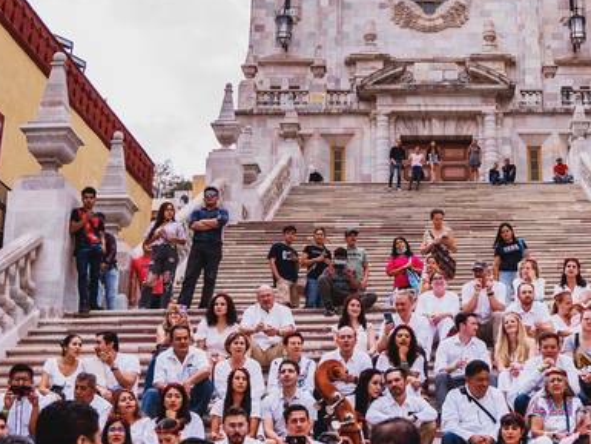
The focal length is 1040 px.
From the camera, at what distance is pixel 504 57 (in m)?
37.0

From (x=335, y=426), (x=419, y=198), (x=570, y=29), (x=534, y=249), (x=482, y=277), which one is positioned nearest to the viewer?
(x=335, y=426)

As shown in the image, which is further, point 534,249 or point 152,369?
point 534,249

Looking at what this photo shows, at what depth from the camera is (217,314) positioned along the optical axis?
11.7 metres

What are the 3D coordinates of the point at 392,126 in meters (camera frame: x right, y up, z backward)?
(3.14, 3.09, -33.70)

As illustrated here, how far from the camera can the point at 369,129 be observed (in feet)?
111

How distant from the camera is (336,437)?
8766 mm

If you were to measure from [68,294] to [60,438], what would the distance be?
10.6 meters

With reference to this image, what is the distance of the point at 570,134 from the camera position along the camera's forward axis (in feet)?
106

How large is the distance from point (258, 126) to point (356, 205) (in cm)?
932

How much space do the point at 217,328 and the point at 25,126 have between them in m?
4.80

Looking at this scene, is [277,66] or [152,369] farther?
[277,66]

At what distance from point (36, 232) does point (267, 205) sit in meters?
10.4

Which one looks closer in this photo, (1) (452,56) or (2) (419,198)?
(2) (419,198)

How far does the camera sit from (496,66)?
3692 centimetres

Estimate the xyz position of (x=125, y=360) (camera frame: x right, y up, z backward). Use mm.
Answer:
(-1659, -1375, -10791)

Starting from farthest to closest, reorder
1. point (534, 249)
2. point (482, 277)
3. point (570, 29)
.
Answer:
point (570, 29)
point (534, 249)
point (482, 277)

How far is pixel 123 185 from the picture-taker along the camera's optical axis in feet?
56.2

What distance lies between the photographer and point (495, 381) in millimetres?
10347

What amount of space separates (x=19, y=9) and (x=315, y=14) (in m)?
15.9

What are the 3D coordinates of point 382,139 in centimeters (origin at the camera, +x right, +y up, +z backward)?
(282, 266, -3335)

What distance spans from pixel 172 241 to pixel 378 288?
350 centimetres

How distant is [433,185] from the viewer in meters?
26.1
